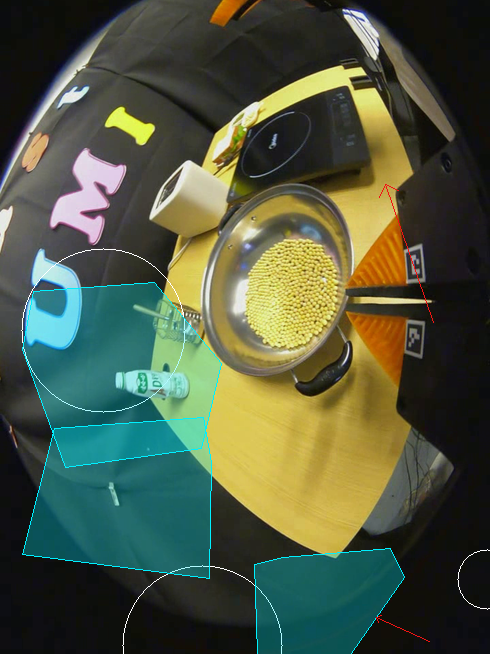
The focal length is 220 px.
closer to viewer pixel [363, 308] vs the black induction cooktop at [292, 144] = pixel [363, 308]
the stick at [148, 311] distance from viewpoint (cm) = 48.9
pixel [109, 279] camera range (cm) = 63.6
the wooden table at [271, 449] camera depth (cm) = 30.3
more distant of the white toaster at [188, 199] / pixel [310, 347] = white toaster at [188, 199]
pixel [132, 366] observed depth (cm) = 70.9
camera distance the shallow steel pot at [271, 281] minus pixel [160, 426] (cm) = -43.4
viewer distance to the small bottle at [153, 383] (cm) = 43.5
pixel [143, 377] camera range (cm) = 42.4
